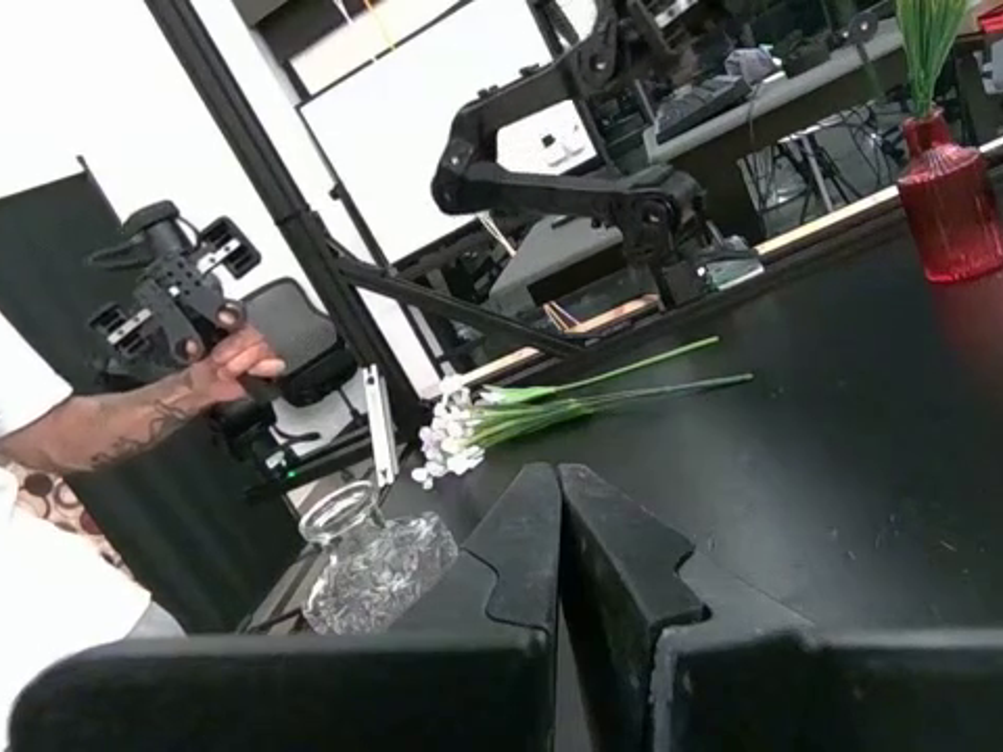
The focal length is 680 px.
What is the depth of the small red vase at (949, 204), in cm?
51.6
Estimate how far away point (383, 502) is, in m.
0.69
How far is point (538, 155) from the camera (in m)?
3.22
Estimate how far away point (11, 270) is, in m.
2.10
